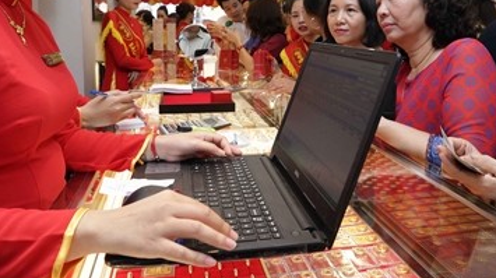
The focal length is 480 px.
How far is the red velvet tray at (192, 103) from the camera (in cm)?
220.3
